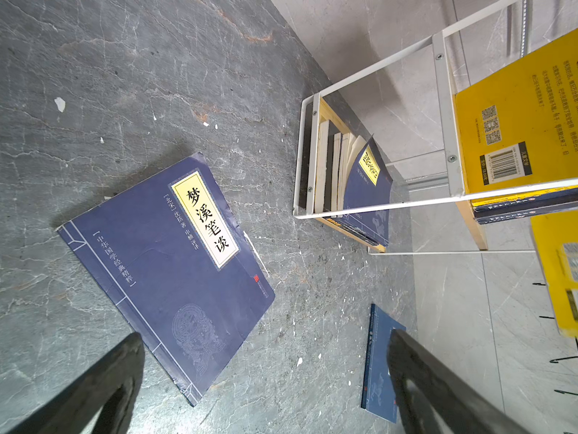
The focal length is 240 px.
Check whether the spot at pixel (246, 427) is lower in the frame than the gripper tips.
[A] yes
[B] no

A

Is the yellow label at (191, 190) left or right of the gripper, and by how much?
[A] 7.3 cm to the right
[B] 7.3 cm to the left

B

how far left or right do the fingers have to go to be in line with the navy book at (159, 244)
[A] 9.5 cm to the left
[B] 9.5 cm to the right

A

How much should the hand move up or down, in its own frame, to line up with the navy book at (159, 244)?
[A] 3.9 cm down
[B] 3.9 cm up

A

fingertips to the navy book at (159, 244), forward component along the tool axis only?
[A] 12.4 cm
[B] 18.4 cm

A

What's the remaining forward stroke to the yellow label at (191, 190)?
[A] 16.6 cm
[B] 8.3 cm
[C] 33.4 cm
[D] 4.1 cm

A

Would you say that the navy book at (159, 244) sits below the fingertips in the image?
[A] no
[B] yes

A

